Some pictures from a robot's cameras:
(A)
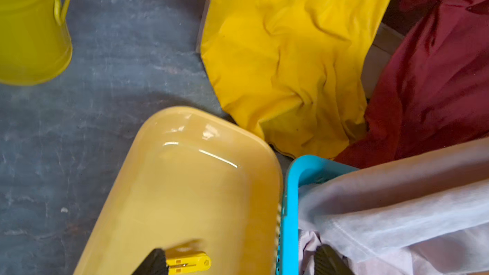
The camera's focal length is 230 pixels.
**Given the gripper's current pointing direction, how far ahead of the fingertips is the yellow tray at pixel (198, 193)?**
Roughly 15.5 cm.

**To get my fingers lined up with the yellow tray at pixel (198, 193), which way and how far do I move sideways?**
5.2 cm left.

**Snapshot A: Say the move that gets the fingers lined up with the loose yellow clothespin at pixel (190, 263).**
5.1 cm left / 13.5 cm down.

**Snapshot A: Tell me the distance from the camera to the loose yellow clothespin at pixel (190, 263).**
Roughly 23.6 cm.

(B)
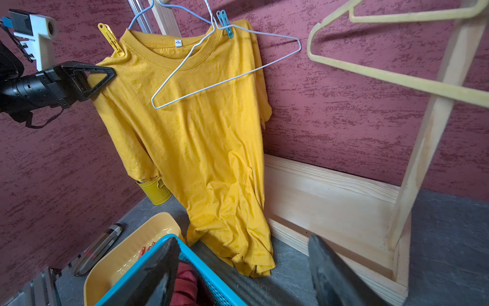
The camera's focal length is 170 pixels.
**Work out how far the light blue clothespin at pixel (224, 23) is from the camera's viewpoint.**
Roughly 39.3 cm.

